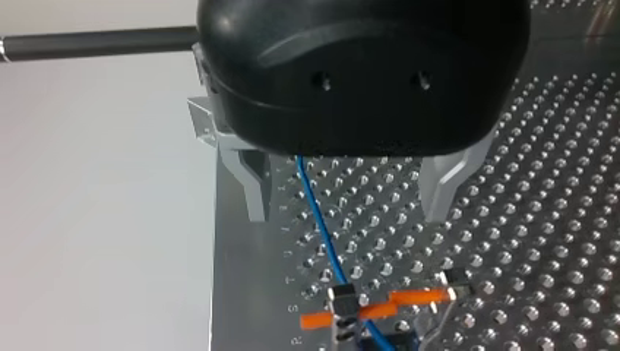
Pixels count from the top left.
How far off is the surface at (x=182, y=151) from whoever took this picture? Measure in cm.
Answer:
I'd estimate 38.3cm.
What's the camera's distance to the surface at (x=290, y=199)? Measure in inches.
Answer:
The camera is 12.9in from the surface at (x=290, y=199).
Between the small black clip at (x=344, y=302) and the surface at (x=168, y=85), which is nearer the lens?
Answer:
The small black clip at (x=344, y=302) is closer to the camera.
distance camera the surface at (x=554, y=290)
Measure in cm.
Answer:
28.2cm, roughly.
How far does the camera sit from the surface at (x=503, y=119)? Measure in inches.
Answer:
I'd estimate 15.4in.
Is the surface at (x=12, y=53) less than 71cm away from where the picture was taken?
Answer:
Yes
